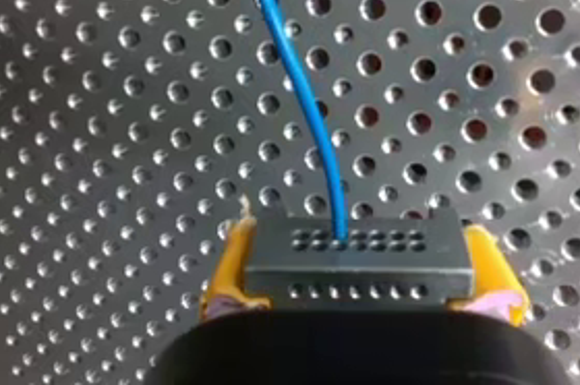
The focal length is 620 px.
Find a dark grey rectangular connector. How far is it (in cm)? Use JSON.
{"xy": [398, 265], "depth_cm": 11.0}
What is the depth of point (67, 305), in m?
0.32
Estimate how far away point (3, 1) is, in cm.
26.4
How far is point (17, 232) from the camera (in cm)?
30.8
